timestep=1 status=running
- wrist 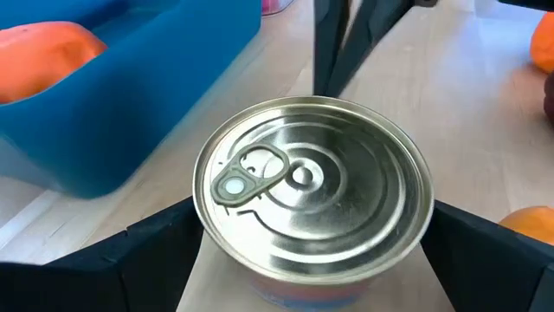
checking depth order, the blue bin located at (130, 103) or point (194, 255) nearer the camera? point (194, 255)
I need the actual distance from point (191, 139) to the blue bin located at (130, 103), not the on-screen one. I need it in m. 0.048 m
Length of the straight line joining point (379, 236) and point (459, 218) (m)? 0.025 m
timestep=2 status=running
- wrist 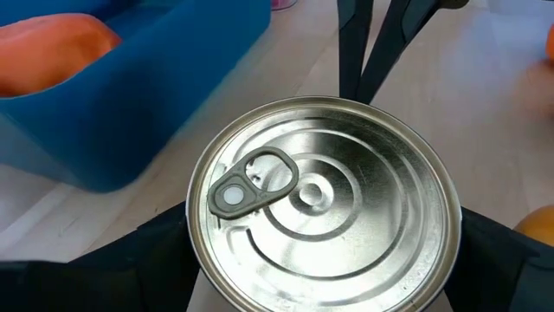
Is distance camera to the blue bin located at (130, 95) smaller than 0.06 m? no
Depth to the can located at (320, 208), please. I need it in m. 0.083 m
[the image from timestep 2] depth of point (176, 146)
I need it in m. 0.181 m
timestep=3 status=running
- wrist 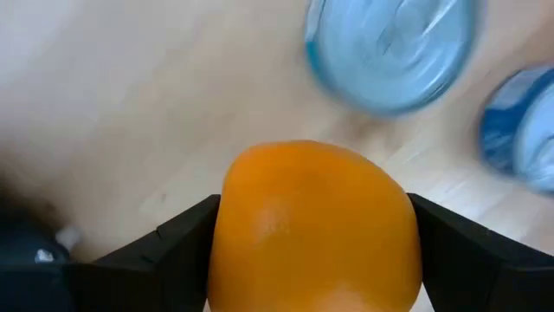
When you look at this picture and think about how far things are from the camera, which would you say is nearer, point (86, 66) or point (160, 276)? point (160, 276)
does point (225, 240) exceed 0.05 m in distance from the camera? yes
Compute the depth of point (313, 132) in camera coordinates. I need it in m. 0.183 m
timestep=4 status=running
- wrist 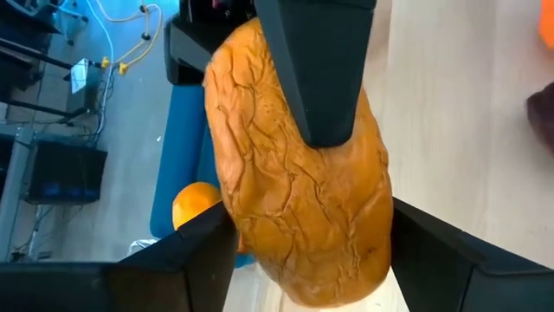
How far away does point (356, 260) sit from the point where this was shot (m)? 0.079 m
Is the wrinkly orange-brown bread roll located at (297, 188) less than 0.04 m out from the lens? no
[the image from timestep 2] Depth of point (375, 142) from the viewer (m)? 0.092 m
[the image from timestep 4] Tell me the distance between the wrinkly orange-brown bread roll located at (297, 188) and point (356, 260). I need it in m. 0.028 m
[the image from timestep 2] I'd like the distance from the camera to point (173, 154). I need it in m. 0.176 m
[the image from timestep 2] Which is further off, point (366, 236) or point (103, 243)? point (103, 243)
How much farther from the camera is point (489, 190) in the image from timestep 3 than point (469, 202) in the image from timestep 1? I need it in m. 0.065 m
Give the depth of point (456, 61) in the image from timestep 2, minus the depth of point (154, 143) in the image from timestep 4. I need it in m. -1.715 m
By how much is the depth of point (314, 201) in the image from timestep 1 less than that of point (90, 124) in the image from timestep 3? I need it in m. 0.056 m
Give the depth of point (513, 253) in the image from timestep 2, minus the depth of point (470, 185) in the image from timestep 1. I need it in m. -0.096 m
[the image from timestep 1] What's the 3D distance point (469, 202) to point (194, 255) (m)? 0.143 m
